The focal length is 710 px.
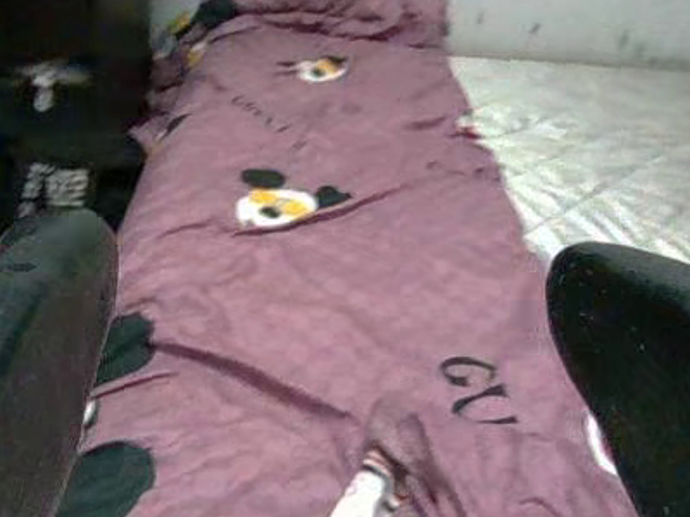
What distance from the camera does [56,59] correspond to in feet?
3.52

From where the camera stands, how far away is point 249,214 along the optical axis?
75.9 centimetres

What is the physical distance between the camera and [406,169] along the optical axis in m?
0.87

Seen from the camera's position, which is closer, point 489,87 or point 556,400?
point 556,400

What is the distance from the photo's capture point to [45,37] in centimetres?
104.5

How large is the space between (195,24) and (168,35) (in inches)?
2.76

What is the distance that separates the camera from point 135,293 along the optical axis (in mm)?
613

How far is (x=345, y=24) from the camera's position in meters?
1.33

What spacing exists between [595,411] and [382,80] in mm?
1110

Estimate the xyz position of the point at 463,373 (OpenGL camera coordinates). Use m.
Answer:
(0.089, -0.087, -0.548)

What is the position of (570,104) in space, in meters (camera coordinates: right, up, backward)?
(0.396, 0.274, -1.247)

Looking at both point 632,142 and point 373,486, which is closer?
point 373,486

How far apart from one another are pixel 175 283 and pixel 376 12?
2.926 feet

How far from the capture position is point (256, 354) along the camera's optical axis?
0.55 metres

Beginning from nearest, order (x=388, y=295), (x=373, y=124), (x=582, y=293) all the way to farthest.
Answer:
(x=582, y=293) < (x=388, y=295) < (x=373, y=124)

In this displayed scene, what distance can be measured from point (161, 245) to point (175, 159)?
0.710 ft

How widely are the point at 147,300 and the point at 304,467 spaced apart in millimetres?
229

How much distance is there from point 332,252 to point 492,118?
55.5 centimetres

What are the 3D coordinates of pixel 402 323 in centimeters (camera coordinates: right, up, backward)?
(4.8, -5.4, -60.1)

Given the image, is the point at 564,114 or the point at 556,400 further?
the point at 564,114

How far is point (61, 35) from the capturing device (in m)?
1.05

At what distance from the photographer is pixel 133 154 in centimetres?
113.2

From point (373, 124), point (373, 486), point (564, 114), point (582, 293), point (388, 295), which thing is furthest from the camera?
point (564, 114)
